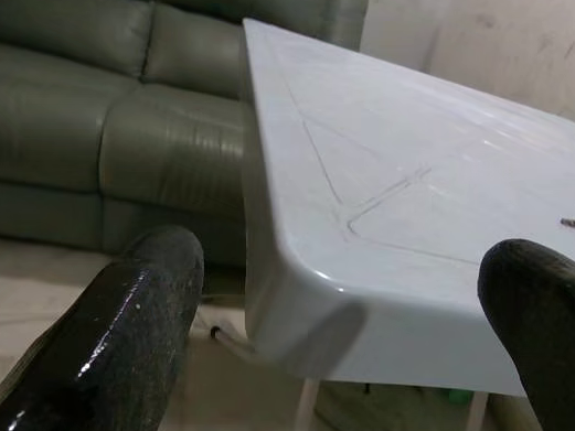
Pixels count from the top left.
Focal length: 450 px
Seen from the camera, point (383, 131) lies at a depth of 15.3 inches.
Seen from the camera, point (156, 193) lies at a depth of 39.8 inches.
Seen from the camera, point (560, 363) lies at a depth of 2.8 inches.
Seen from the camera, point (256, 430) lies at a depth of 35.8 inches.
Seen from the camera, point (146, 340) lies at a depth of 2.8 inches.
